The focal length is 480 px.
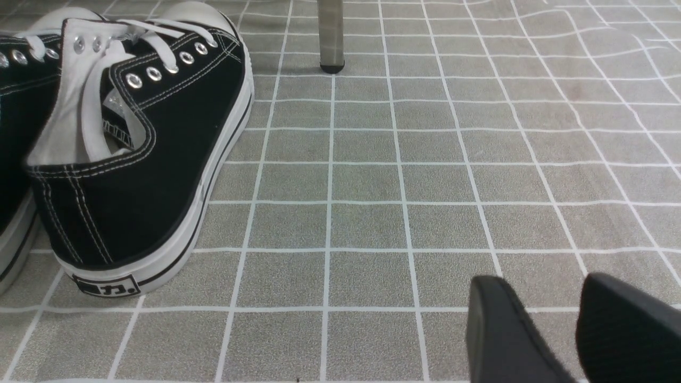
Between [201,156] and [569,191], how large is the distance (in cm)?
24.3

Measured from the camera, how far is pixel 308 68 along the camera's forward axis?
1.496 feet

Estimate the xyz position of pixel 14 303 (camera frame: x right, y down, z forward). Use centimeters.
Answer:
(-18.6, 5.7, 26.7)

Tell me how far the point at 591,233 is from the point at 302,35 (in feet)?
1.141

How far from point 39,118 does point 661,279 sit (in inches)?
14.73

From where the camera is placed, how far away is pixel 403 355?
0.783 ft

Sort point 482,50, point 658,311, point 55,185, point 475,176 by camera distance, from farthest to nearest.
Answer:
point 482,50 > point 475,176 > point 55,185 > point 658,311

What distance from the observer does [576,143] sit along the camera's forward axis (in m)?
0.367

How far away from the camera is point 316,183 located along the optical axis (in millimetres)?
336

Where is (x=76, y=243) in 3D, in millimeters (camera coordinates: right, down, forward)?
(-132, 21, 233)

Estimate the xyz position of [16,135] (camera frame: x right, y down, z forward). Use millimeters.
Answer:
(-190, -37, 275)

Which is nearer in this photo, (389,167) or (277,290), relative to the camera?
(277,290)

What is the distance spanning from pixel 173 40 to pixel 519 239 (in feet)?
0.809

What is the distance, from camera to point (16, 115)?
27.6 centimetres

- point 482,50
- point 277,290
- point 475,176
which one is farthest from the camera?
point 482,50

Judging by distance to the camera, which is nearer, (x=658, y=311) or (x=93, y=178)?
(x=658, y=311)

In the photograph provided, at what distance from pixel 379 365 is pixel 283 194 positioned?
139mm

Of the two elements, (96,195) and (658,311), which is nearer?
(658,311)

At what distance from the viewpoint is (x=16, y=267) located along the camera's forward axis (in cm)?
27.6

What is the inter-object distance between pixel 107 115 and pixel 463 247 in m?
0.217

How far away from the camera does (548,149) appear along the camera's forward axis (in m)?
0.362

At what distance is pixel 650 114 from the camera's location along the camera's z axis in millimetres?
396

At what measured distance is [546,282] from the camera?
27.1cm
